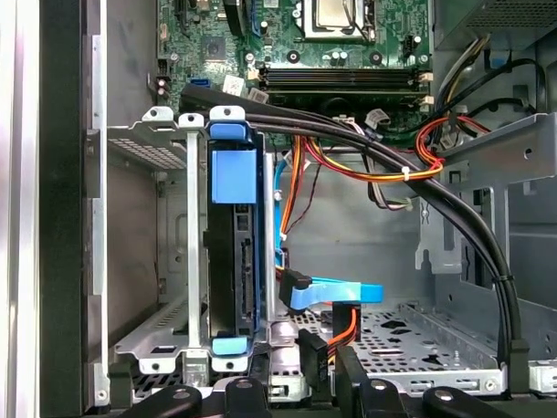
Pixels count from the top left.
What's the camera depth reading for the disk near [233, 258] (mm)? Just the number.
181
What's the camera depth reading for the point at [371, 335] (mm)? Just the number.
258
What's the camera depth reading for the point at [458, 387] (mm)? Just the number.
166
